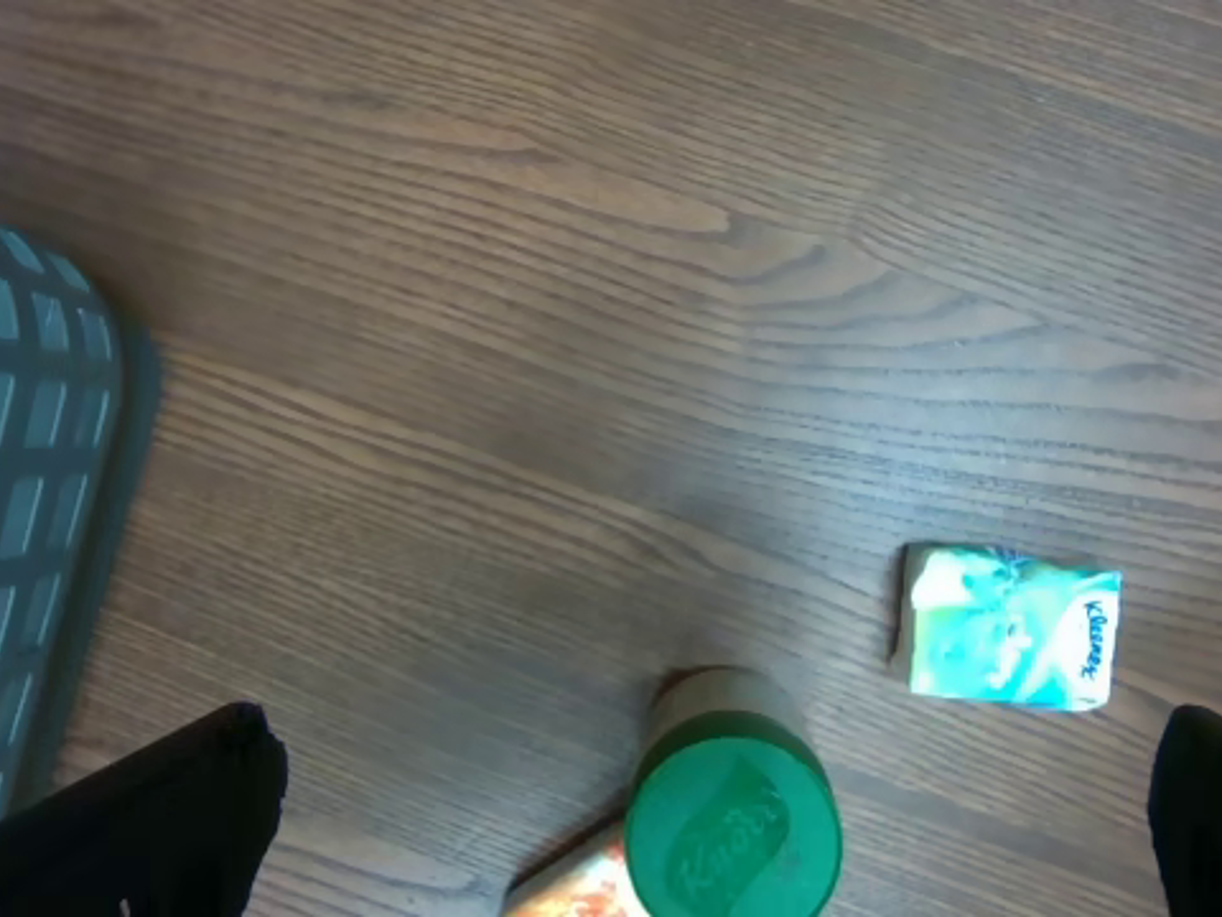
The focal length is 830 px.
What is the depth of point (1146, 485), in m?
0.32
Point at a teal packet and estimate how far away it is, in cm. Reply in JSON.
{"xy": [1011, 620], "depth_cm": 29.4}
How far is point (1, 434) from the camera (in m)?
0.24
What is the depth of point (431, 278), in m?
0.33
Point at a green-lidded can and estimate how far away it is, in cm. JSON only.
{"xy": [734, 831], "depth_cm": 23.9}
